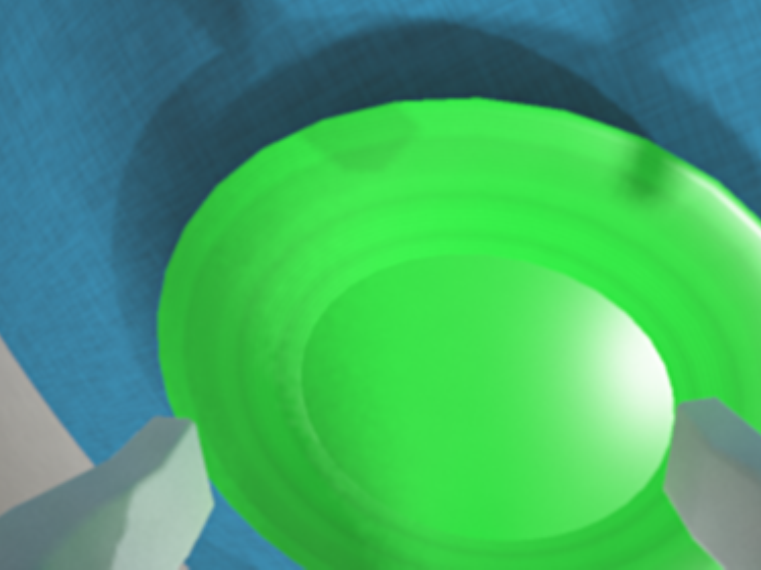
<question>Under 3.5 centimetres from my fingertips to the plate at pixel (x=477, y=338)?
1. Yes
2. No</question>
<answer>2.</answer>
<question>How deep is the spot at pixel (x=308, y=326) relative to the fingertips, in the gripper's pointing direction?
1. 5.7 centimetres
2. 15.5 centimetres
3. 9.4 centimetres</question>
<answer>3.</answer>
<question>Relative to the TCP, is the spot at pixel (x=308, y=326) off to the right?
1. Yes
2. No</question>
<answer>2.</answer>
